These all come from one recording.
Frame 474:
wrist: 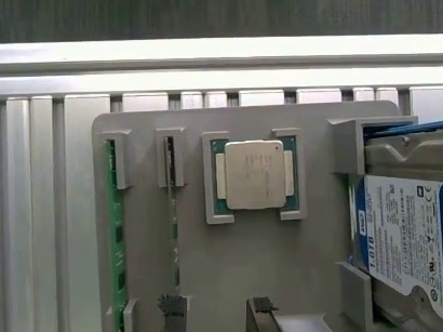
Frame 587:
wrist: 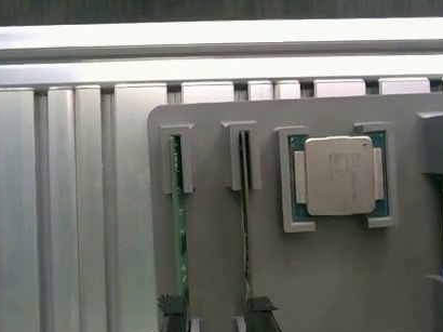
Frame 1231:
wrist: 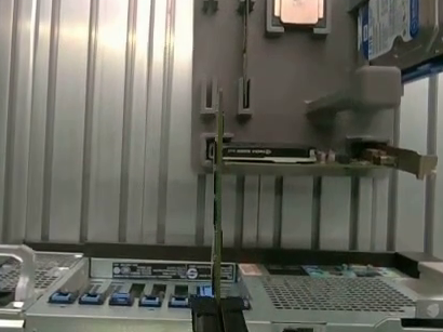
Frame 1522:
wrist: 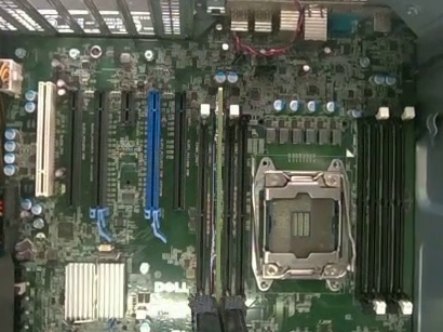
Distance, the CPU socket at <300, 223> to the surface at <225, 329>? 230 mm
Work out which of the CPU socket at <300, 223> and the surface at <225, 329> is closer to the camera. the surface at <225, 329>
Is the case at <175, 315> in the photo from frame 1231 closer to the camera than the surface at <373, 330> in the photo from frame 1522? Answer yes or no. yes
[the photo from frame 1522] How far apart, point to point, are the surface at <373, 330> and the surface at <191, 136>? 210 mm
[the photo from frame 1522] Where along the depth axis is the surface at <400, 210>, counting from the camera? 345 mm
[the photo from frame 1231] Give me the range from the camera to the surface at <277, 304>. 311 mm
